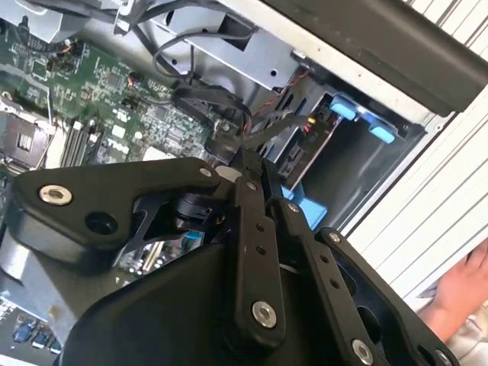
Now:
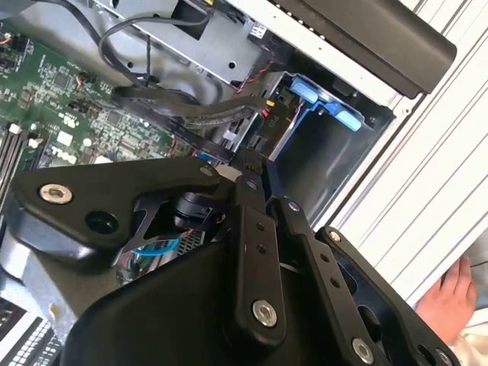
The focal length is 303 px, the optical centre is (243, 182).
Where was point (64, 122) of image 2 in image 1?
[117, 117]
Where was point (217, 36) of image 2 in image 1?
[260, 47]
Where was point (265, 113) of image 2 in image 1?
[307, 129]
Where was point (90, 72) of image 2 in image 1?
[139, 72]
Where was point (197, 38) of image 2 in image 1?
[242, 49]
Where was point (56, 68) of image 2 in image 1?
[109, 68]
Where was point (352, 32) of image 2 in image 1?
[390, 60]
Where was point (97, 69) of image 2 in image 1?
[145, 67]
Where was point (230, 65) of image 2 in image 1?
[272, 73]
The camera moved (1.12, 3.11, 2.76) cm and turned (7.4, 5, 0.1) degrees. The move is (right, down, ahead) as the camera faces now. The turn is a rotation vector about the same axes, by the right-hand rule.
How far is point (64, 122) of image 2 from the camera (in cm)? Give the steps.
Same point in image 1: (117, 117)
Lens distortion: small
With the camera's turn undone = (117, 117) rotated by (-7.4, -5, -0.1) degrees = (87, 156)
Parallax in y = 156 - 122 = 34 px
Pixels from centre = 156 - 182 = -26 px
Depth = (focal length * move down - pixels from centre * move ahead) / parallax = (303 * 3.11 - (-26) * 2.76) / 34 = (942.33 - (-71.76)) / 34 = 1014.09 / 34 = 29.8 cm
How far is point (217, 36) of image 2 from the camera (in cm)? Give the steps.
Same point in image 1: (260, 47)
Lens distortion: small
With the camera's turn undone = (260, 47) rotated by (-7.4, -5, -0.1) degrees = (233, 92)
Parallax in y = 92 - 36 = 56 px
Pixels from centre = 92 - 182 = -90 px
Depth = (focal length * move down - pixels from centre * move ahead) / parallax = (303 * 3.11 - (-90) * 2.76) / 56 = (942.33 - (-248.4)) / 56 = 1190.73 / 56 = 21.3 cm
